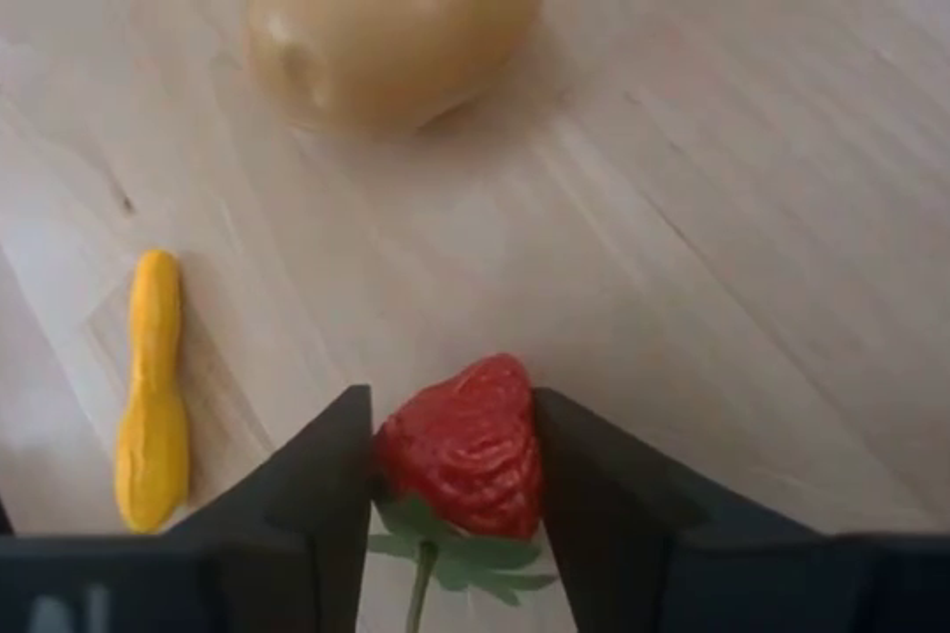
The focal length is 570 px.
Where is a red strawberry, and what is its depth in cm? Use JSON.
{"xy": [456, 440], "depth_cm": 8.6}
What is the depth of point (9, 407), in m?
0.141
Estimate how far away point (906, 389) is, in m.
0.079
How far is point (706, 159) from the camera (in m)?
0.090
